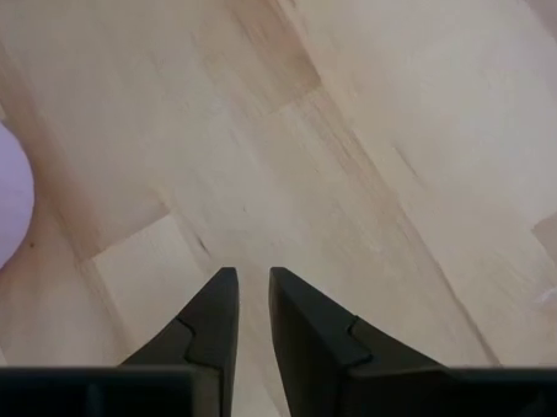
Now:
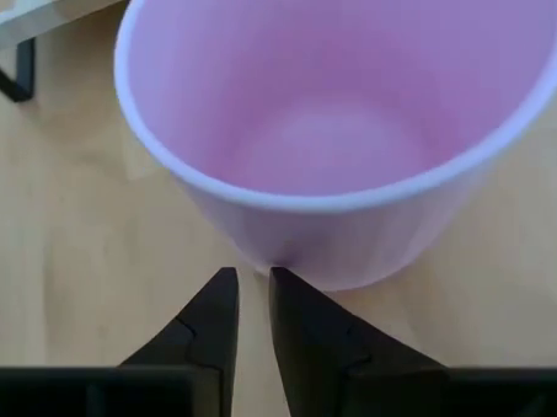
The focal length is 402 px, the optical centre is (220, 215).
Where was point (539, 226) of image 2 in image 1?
[141, 131]
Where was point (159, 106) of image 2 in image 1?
out of view
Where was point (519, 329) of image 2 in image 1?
[128, 208]
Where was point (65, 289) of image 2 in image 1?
out of view
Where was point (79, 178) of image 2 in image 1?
out of view
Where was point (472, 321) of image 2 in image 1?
[99, 210]
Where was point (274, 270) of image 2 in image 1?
on the gripper
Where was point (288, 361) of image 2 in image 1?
on the gripper
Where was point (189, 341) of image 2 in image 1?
on the gripper
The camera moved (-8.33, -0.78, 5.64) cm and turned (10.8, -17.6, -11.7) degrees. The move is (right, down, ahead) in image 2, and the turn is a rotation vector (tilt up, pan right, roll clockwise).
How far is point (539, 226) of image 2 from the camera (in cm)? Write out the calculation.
Same point in image 1: (141, 131)
Lens distortion: small
Corrected for the turn = (141, 131) rotated by (-10.8, 17.6, 11.7) degrees = (276, 207)
Parallax in x = 276 - 539 = -263 px
Pixels from centre = 276 - 220 = 56 px
Depth = (focal length * move right - pixels from centre * move ahead) / parallax = (402 * (-8.33) - 56 * 5.64) / (-263) = (-3348.66 - 315.84) / (-263) = -3664.5 / (-263) = 13.9 cm
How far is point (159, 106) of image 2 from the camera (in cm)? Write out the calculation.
Same point in image 1: out of view, so can't triangulate
Depth by eye ~ 10.1 cm
